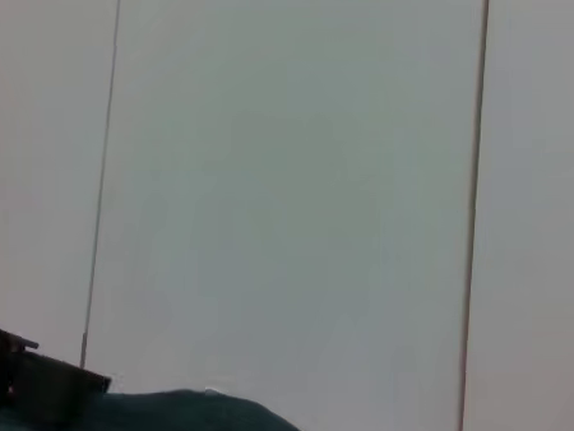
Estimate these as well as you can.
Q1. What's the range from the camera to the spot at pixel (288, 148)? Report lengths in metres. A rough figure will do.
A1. 0.57 m

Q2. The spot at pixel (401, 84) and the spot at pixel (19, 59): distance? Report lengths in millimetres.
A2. 430 mm

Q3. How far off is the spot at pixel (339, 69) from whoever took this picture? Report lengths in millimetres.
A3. 551 mm

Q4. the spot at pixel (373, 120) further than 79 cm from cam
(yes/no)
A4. no

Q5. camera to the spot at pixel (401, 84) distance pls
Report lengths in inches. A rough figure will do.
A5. 21 in

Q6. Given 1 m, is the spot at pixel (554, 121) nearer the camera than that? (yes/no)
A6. yes

